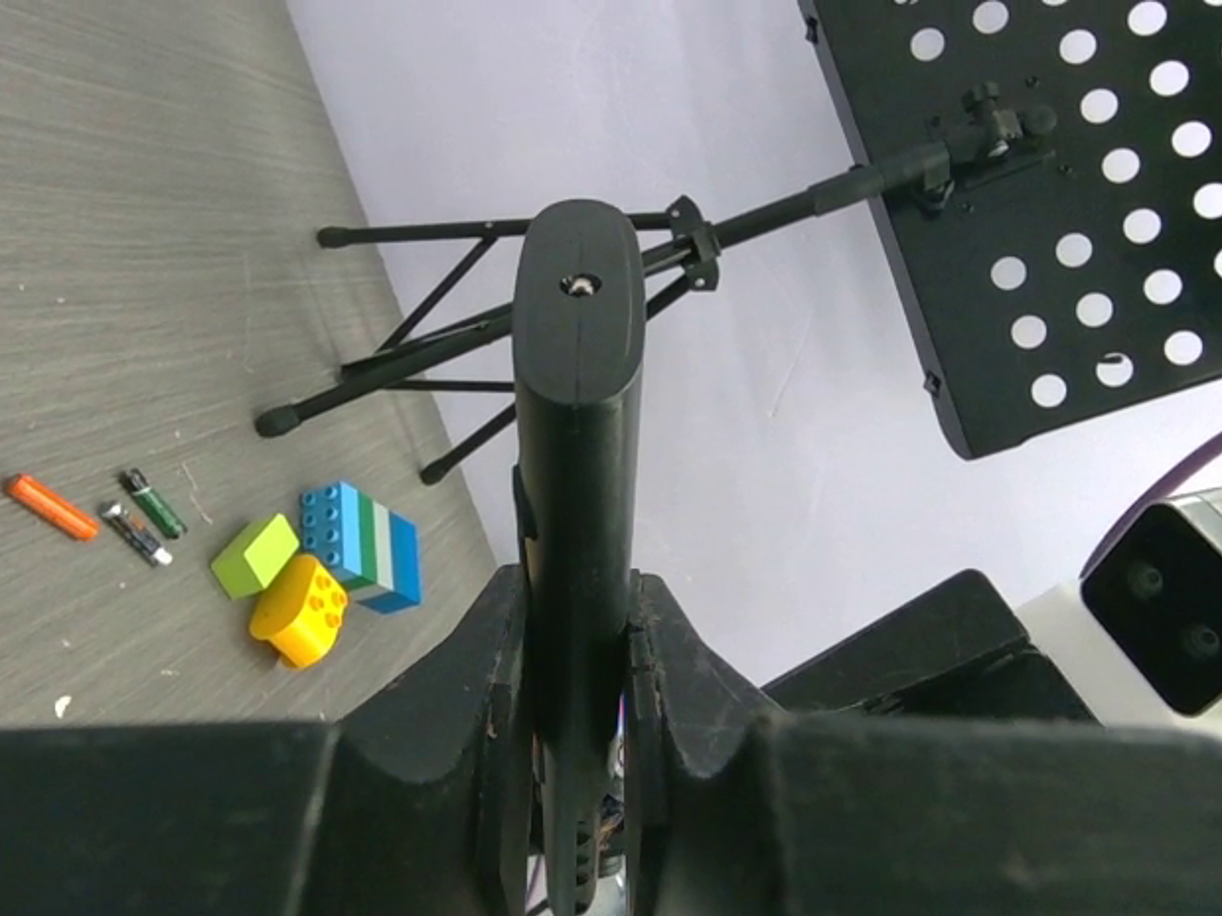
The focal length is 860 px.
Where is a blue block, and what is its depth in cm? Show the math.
Position in the image: (405, 593)
Endpoints: (388, 613), (416, 527)
Size in pixels = sqrt((416 - 388)^2 + (613 - 527)^2) = 90 px
Physical size ≈ 6.9 cm
Depth = focal length * physical size / size in pixels = 860 * 6.9 / 90 = 65.9 cm
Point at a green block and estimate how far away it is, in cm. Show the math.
Position in the image: (247, 563)
Endpoints: (224, 588), (290, 523)
Size in pixels = sqrt((290 - 224)^2 + (588 - 523)^2) = 93 px
Physical size ≈ 5.4 cm
Depth = focal length * physical size / size in pixels = 860 * 5.4 / 93 = 49.9 cm
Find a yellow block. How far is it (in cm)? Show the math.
Position in the image: (295, 616)
Endpoints: (275, 647), (331, 578)
Size in pixels = sqrt((331 - 275)^2 + (647 - 578)^2) = 89 px
Physical size ≈ 5.0 cm
Depth = focal length * physical size / size in pixels = 860 * 5.0 / 89 = 48.3 cm
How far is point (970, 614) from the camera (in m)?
0.218
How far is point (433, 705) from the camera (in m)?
0.084
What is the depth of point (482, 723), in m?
0.079
